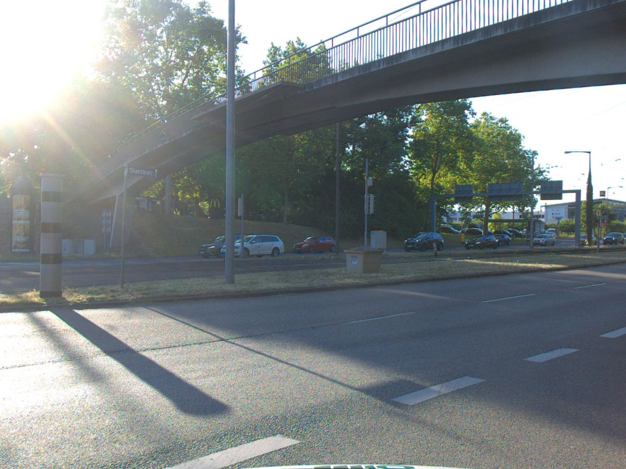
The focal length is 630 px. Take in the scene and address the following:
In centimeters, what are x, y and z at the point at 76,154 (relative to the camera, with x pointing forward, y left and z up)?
(7219, 2674, 867)

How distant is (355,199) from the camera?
70.2m

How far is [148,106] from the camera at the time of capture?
60.1 meters

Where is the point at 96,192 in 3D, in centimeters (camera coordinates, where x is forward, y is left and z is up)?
(5607, 1904, 352)

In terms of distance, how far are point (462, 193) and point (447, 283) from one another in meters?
58.3

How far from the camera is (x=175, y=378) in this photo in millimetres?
6754

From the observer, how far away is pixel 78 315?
11.3 m

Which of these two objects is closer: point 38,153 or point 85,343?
point 85,343

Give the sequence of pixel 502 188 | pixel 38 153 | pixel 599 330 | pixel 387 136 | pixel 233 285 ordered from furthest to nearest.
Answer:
pixel 502 188 → pixel 387 136 → pixel 38 153 → pixel 233 285 → pixel 599 330

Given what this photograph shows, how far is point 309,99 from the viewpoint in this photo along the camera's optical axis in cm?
2435

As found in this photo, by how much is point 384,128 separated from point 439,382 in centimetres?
6373

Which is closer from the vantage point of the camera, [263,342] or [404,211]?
[263,342]

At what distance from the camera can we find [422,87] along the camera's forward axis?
1908 centimetres

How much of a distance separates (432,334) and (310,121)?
1833 cm

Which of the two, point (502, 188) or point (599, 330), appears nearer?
point (599, 330)

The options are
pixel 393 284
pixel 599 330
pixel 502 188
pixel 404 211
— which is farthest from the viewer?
pixel 404 211

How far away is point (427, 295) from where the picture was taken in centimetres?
1588

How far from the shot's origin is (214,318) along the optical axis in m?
11.2

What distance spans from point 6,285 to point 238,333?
957 cm

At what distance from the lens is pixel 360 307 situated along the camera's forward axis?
521 inches

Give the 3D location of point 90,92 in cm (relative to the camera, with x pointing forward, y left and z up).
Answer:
(6023, 2103, 1284)

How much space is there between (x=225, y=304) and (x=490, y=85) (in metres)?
9.08

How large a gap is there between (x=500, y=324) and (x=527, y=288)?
7836mm
